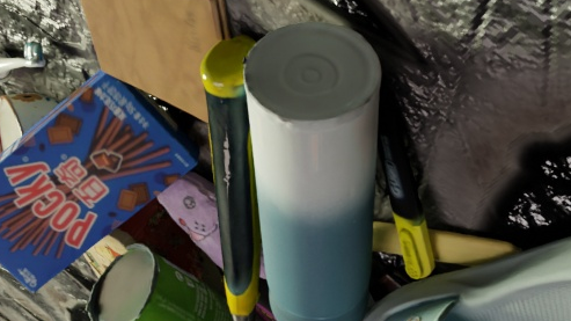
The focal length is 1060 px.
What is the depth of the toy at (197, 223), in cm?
76.3
